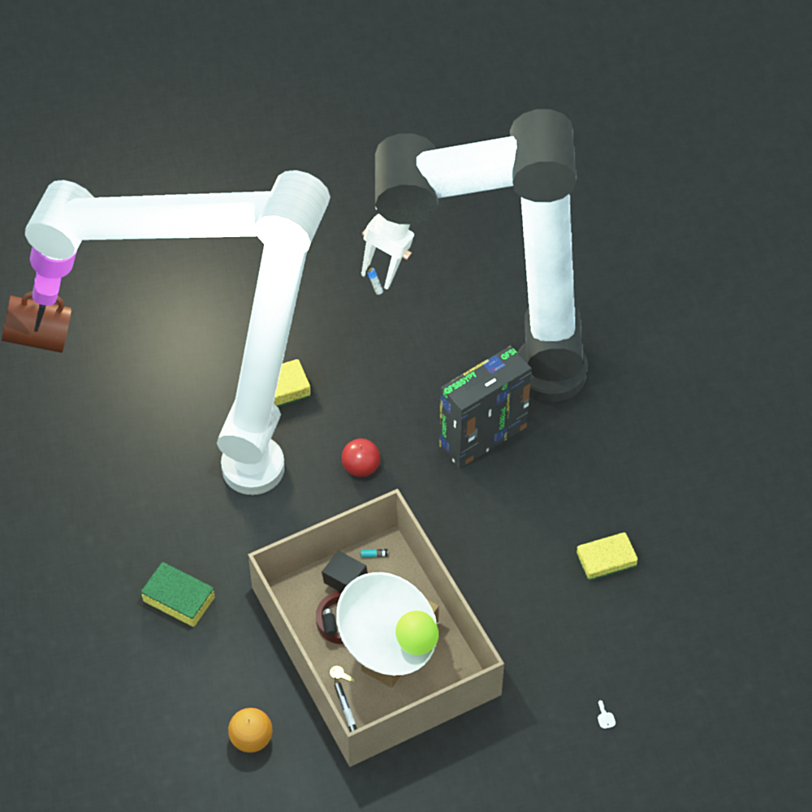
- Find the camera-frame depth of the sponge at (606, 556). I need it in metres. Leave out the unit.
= 3.73
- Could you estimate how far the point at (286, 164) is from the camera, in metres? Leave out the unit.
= 4.30
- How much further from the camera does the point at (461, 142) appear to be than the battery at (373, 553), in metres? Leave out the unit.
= 0.59
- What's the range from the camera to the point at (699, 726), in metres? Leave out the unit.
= 3.57
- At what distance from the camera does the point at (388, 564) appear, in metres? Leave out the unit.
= 3.75
